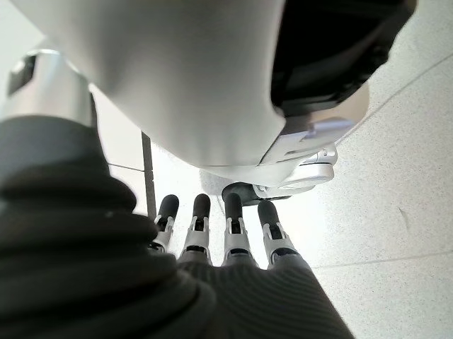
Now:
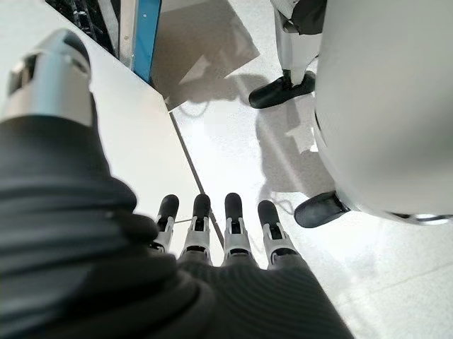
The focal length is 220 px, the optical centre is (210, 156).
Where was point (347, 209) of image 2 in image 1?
[264, 197]
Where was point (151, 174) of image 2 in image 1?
hidden
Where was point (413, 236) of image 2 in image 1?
[306, 234]
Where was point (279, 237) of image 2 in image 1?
on the gripper
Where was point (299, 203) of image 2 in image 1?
[228, 183]
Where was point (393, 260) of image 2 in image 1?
hidden
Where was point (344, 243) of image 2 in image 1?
[251, 224]
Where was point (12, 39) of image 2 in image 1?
out of view
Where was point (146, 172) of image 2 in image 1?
hidden
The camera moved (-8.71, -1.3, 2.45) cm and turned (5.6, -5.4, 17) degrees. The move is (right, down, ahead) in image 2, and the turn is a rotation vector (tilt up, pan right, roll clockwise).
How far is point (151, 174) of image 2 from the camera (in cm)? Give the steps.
In image 1: hidden, so can't triangulate
Estimated depth ≈ 39.4 cm
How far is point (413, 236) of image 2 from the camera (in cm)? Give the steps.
In image 1: (306, 234)
Lens distortion: too large to triangulate
Estimated depth ≈ 46.9 cm
